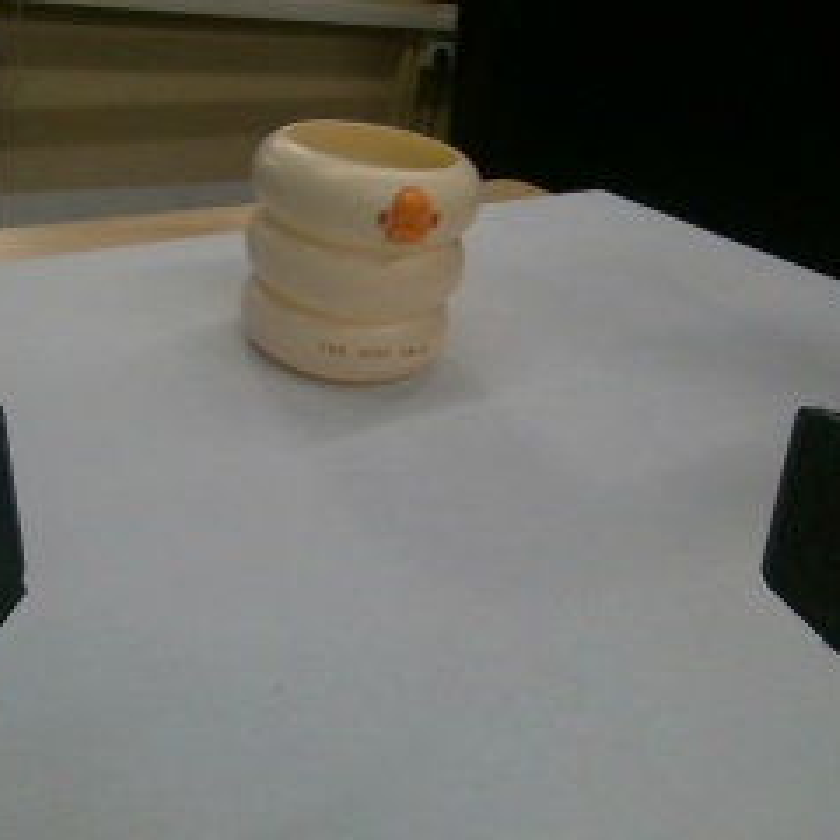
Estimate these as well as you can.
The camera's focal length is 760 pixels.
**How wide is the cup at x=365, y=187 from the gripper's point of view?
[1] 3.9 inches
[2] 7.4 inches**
[1] 3.9 inches

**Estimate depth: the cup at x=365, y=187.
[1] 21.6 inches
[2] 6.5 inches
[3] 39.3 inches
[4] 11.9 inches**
[4] 11.9 inches

